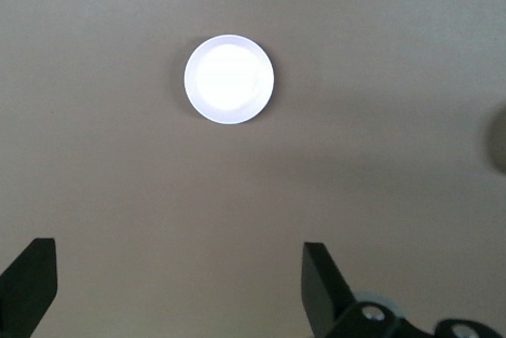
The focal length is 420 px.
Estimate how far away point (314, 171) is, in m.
0.62
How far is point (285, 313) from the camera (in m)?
0.66
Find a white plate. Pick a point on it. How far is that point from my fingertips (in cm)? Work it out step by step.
Where the fingertips would meet: pixel (179, 266), depth ≈ 16.4 cm
White plate: pixel (230, 78), depth ≈ 59.3 cm
Ahead = object depth - fingertip depth = 59.3 - 16.4 = 42.9 cm
Right of the fingertips ≈ 4.4 cm
Down from the fingertips ≈ -10.5 cm
Total distance = √(ahead² + right² + down²) = √(42.9² + 4.4² + (-10.5)²) = 44.4 cm
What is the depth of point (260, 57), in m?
0.58
